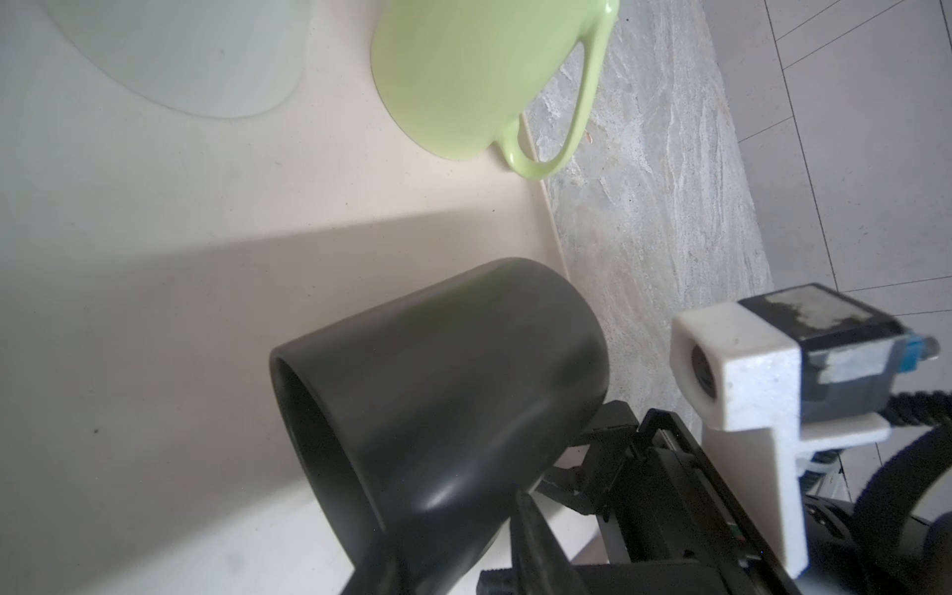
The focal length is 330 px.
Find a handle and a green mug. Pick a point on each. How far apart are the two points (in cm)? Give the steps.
Handle: pixel (593, 38), depth ≈ 13.4 cm
Green mug: pixel (464, 58), depth ≈ 14.0 cm
Offset in the image plane ≈ 5.2 cm
Depth offset = 14.0 - 13.4 = 0.6 cm
Straight-line distance = √(offset in the image plane² + depth offset²) = √(5.2² + 0.6²) = 5.2 cm
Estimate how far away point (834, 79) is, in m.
0.425
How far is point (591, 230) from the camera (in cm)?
26.2
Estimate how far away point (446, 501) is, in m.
0.076
